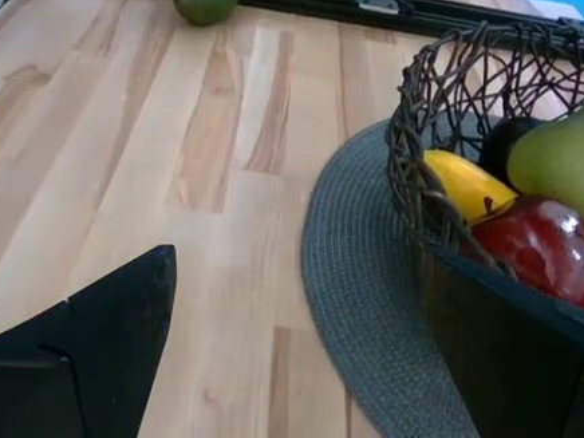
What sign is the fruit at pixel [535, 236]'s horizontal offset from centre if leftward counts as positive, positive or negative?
negative

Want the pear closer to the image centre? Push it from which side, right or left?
right

